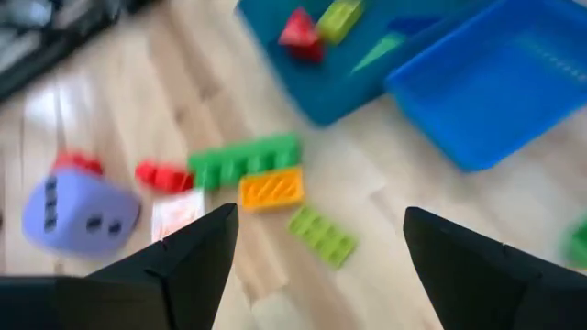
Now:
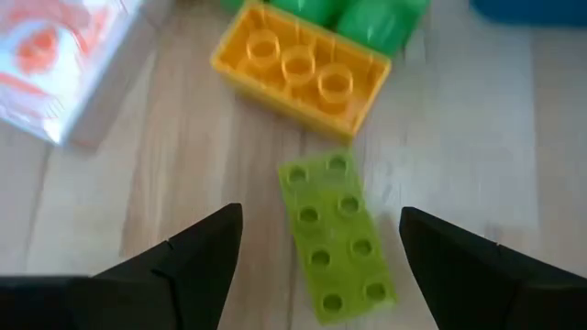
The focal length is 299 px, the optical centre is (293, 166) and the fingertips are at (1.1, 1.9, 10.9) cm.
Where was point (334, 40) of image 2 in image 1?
[276, 173]
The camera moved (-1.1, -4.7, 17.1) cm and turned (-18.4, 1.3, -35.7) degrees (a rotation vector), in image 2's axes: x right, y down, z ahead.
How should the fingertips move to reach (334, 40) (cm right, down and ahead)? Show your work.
Match in image 1: (276, 173)
Lens distortion: small
Without the rotation = (276, 173) rotated by (18.4, -1.3, 35.7) degrees = (298, 66)
Shift in x = 298 - 334 = -36 px
Pixels from centre = 298 - 293 = 5 px
Depth = (focal length * move right - pixels from centre * move ahead) / shift = (299 * (-1.1) - 5 * 17.1) / (-36) = (-328.9 - 85.5) / (-36) = -414.4 / (-36) = 11.5 cm
Right of the camera = (x - centre x) * depth / focal length = (334 - 293) * 11.5 / 299 = 1.6 cm
Down from the camera = (y - centre y) * depth / focal length = (40 - 166) * 11.5 / 299 = -4.8 cm
From the fingertips = (right, down, depth) - fingertips = (1.6, -4.8, 11.5) - (1.1, 1.9, 10.9) = (0.5, -6.7, 0.6) cm
Between the fingers? no
